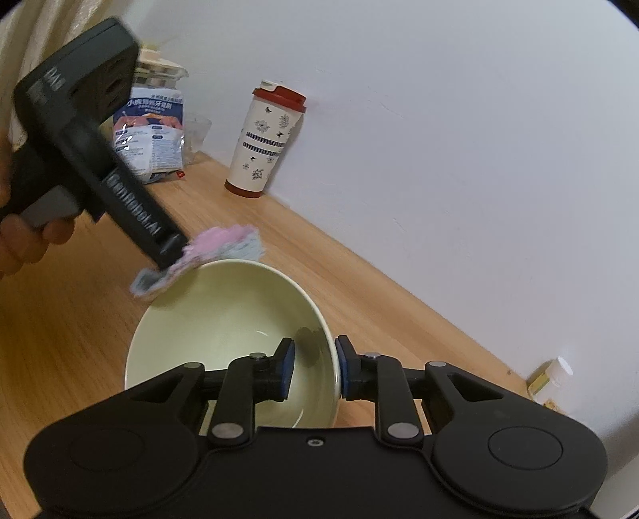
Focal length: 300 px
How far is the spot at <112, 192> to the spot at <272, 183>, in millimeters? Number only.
434
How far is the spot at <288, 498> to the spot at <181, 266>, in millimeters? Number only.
134
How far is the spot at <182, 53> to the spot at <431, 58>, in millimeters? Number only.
619
